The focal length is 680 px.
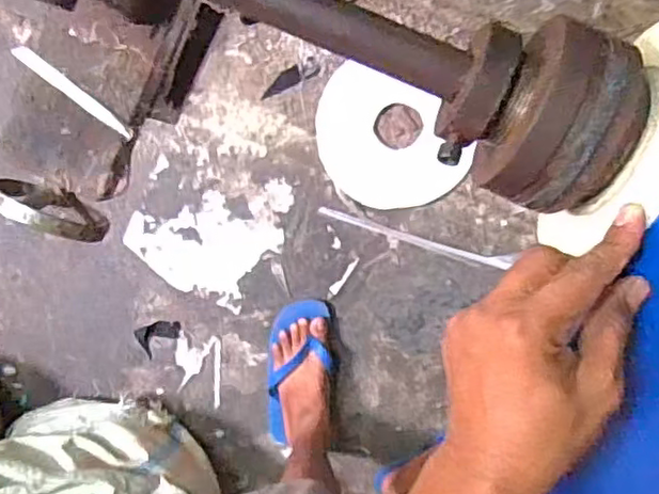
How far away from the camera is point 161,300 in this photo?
1.202 metres

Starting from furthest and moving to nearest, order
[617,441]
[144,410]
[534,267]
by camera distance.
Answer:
[144,410]
[617,441]
[534,267]

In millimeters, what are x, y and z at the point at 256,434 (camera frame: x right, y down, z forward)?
(-140, 341, 1268)

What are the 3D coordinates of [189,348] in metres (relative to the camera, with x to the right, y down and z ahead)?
(-0.256, 0.180, 1.221)

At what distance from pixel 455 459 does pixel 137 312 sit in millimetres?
932

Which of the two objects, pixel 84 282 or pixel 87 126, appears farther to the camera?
pixel 84 282

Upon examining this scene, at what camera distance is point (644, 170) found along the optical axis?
37.4 centimetres

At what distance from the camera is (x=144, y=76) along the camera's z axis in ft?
1.656

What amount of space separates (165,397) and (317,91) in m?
0.603

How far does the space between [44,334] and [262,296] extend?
39.4 centimetres

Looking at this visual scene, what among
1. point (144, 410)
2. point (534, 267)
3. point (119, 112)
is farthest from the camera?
point (144, 410)

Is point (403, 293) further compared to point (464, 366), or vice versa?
point (403, 293)

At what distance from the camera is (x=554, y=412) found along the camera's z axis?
0.338 metres

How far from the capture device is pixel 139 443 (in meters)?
1.098

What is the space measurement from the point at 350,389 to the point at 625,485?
76.5 cm

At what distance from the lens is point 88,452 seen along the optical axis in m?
1.029

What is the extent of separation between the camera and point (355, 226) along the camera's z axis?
1.194m

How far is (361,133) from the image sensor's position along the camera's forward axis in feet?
3.832

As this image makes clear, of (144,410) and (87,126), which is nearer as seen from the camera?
(87,126)

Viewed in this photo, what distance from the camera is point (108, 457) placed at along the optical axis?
1041 millimetres

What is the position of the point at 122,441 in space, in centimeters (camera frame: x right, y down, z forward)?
(-33.5, 30.8, 108.5)

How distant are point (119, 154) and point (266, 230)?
26.70 inches

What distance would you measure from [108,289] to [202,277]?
16.9 cm
